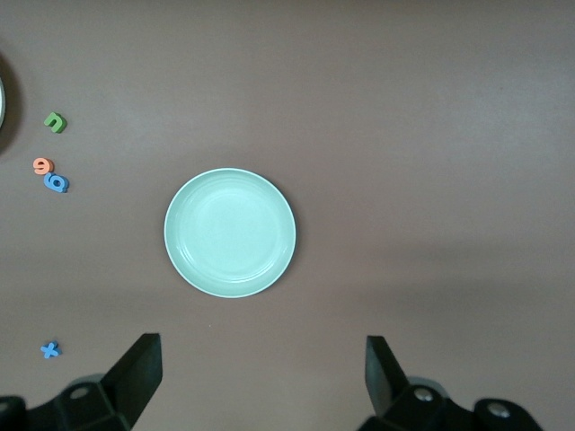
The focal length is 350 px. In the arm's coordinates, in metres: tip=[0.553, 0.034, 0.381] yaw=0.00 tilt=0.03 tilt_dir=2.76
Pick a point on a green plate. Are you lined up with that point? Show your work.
Green plate: at (230, 224)
Where the gripper would land: (287, 231)
Error right in the image: about -0.088 m
Error up in the image: about 0.011 m
Image right, in the arm's axes = (cos(yaw), sin(yaw)) = (cos(0.00), sin(0.00)) = (1.000, 0.000)
Image up, in the arm's axes = (-sin(yaw), cos(yaw)) = (0.000, 1.000)
Move = error right * image right + error up * image up = -0.088 * (1.000, 0.000) + 0.011 * (0.000, 1.000) = (-0.088, 0.011) m
Goal = tip + move = (0.553, 0.034) + (-0.088, 0.011) = (0.465, 0.045) m
Length of the move = sqrt((-0.088)^2 + 0.011^2) = 0.089 m
Lined up (within 0.02 m)? 0.089 >= 0.02, so no
